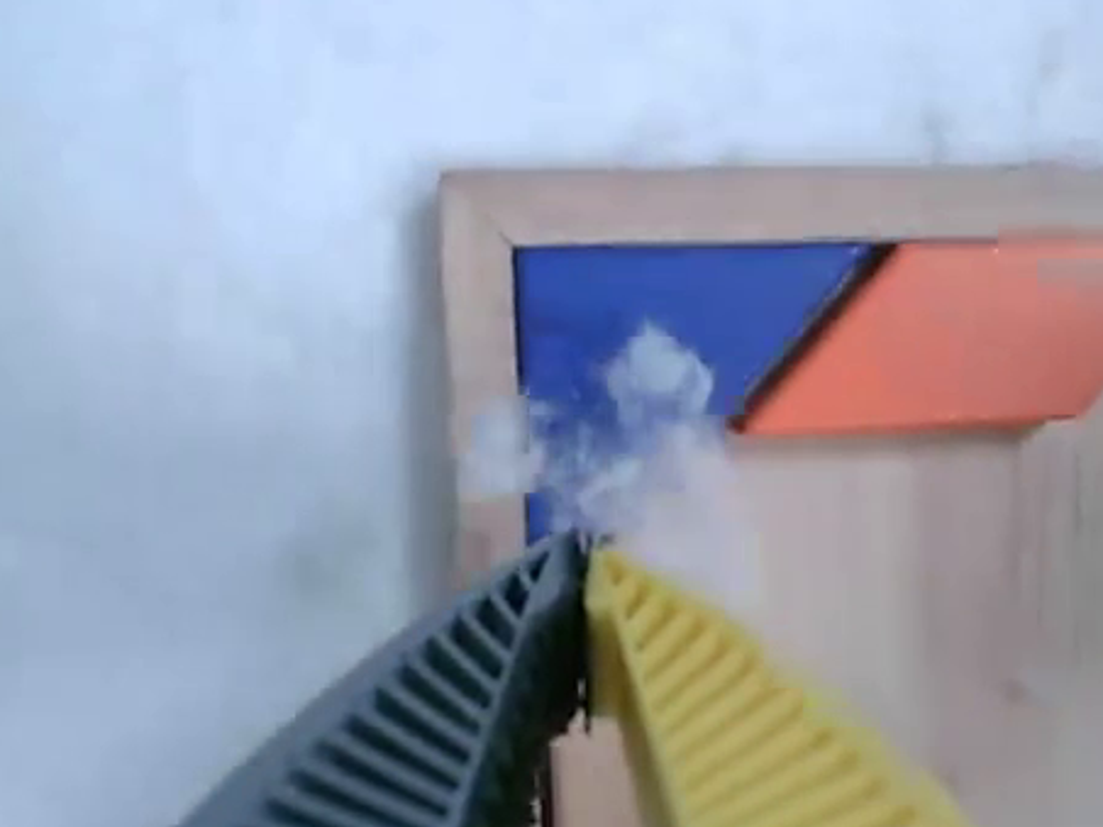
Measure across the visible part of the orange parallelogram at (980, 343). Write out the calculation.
True span ≈ 2.5 cm
Edges: (977, 241), (984, 431)
Span in pixels = √((984 − 977)² + (431 − 241)²) = 190 px
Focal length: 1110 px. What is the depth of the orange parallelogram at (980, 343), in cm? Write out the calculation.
Depth = focal length × true span / span in pixels = 1110 × 2.5 / 190 = 14.6 cm
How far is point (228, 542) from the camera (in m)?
0.138
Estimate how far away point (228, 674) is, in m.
0.138
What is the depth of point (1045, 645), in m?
0.151
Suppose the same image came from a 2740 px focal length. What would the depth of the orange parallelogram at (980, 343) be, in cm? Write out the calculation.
Depth = focal length × true span / span in pixels = 2740 × 2.5 / 190 = 36.1 cm
